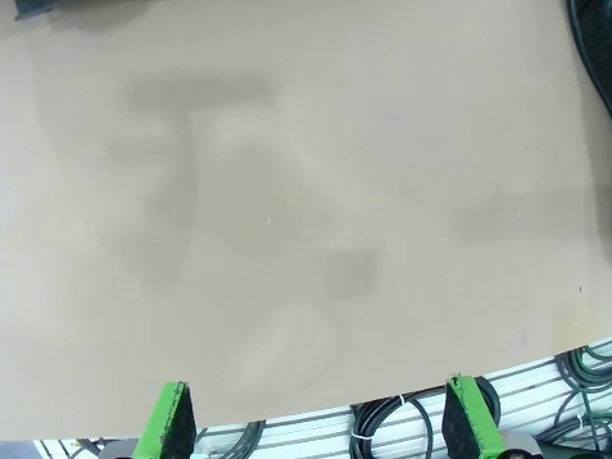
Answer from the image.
Prompt: I need the actual distance from the point at (x=17, y=121) to the point at (x=240, y=248), not the on-screen one. A rough figure will do. Write numbers in words.
Response: Sixteen centimetres

Prompt: Tell me the distance from the camera to the point at (x=55, y=235). A rough figure will do. Write numbers in words.
Response: Twenty-six centimetres

Prompt: What's the camera's distance to the point at (x=472, y=281)? A rough figure will do. Write numbers in words.
Response: Twenty-eight centimetres

Prompt: quick q: the point at (x=17, y=121) under 15 centimetres from the cam?
Response: No

Prompt: Judging from the image, how far is the point at (x=447, y=132) from the point at (x=472, y=281)? A rough figure will do. Write numbers in words.
Response: Ten centimetres

Prompt: Estimate the distance that separates the point at (x=55, y=235) and the point at (x=200, y=168). A rough figure will do. Write numbers in words.
Response: Ten centimetres

Prompt: is the point at (x=67, y=246) further away than 36 centimetres from cam
Response: No

